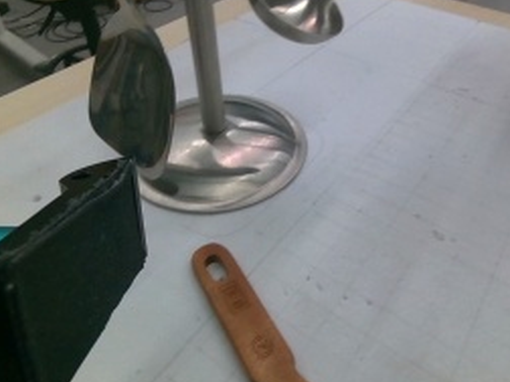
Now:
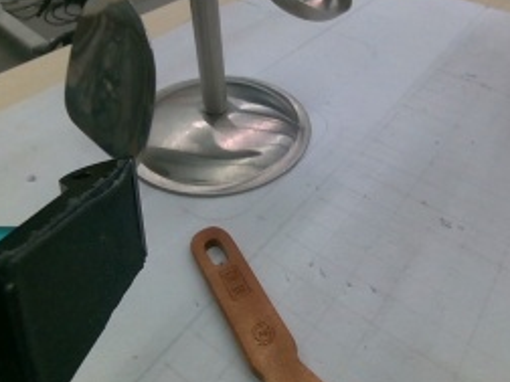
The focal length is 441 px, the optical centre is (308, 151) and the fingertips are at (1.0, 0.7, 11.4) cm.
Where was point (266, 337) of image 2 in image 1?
[265, 350]
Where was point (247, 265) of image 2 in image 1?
[246, 280]
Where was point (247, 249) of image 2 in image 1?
[246, 264]
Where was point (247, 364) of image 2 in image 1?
[247, 377]
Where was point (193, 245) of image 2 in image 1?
[193, 261]
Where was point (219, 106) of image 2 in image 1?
[218, 124]
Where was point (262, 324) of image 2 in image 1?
[260, 337]
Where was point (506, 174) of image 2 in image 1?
[498, 187]
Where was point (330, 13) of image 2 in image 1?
[323, 36]
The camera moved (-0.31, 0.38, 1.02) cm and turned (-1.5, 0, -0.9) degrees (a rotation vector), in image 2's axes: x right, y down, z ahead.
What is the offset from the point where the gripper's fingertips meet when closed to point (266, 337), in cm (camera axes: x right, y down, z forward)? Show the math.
Same point in image 1: (265, 350)
Lens distortion: small
With the camera's turn undone = (265, 350) rotated by (1.5, 0, 0.9) degrees = (262, 336)
Shift in x = 262 - 266 = -4 px, too small to triangulate
Depth ≈ 21.8 cm
Right of the camera = (x - centre x) · depth / focal length = (266 - 308) · 21.8 / 441 = -2.1 cm
Down from the camera = (y - centre y) · depth / focal length = (337 - 151) · 21.8 / 441 = 9.2 cm
From the fingertips = (right, down, depth) - fingertips = (-2.1, 9.2, 21.8) - (1.0, 0.7, 11.4) = (-3.1, 8.5, 10.4) cm
Between the fingers? no
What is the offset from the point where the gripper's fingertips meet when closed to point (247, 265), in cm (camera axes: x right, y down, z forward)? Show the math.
Same point in image 1: (246, 280)
Lens distortion: small
With the camera's turn undone = (246, 280) rotated by (1.5, 0, 0.9) degrees = (245, 267)
Shift in x = 245 - 247 = -2 px, too small to triangulate
Depth ≈ 25.0 cm
Right of the camera = (x - centre x) · depth / focal length = (247 - 308) · 25.0 / 441 = -3.5 cm
Down from the camera = (y - centre y) · depth / focal length = (265 - 151) · 25.0 / 441 = 6.5 cm
From the fingertips = (right, down, depth) - fingertips = (-3.5, 6.5, 25.0) - (1.0, 0.7, 11.4) = (-4.5, 5.8, 13.6) cm
Between the fingers? no
